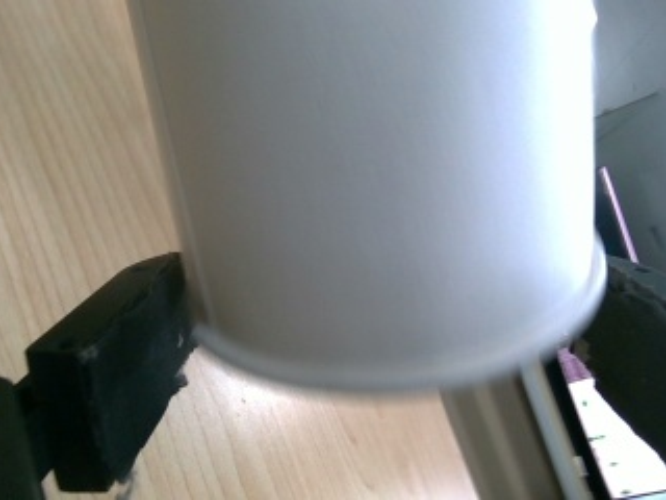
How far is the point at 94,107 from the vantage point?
188 millimetres

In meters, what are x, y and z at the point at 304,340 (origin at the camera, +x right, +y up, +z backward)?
(-0.004, -0.013, -0.064)

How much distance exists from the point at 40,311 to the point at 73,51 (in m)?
0.113

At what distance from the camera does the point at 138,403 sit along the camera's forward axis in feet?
0.226

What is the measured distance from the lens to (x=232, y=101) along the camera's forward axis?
5.7 cm

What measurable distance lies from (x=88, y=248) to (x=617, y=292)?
0.160 metres

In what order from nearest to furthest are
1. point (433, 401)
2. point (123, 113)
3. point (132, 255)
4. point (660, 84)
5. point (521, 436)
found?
point (132, 255) < point (123, 113) < point (433, 401) < point (521, 436) < point (660, 84)

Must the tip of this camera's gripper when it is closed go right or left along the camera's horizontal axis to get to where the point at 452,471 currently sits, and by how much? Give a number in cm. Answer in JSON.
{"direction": "right", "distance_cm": 11.5}

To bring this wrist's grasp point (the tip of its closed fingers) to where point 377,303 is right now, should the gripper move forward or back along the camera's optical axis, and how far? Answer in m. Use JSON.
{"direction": "back", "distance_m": 0.053}

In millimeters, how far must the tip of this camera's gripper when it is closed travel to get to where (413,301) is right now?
53

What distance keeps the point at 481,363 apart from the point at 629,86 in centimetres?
230.3

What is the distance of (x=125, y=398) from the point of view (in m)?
0.066

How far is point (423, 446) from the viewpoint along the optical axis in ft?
1.352

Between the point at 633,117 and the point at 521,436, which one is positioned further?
the point at 633,117

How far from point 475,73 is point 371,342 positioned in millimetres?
36

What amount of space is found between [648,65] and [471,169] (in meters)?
2.297

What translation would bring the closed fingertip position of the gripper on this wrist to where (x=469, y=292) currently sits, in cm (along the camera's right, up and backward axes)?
(0.6, 0.3, 5.3)

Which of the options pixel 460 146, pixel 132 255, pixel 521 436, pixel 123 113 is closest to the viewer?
pixel 460 146

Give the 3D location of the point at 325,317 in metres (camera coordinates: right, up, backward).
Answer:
(-0.001, -0.009, -0.062)

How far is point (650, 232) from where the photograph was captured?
1.931m

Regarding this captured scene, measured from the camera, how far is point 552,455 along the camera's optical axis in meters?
1.471

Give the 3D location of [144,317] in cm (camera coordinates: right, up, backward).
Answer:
(-2.9, -1.1, -7.1)

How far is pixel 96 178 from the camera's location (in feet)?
0.576

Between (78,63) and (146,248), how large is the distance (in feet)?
0.268

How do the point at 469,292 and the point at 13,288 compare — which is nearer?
the point at 469,292

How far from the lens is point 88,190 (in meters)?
0.170
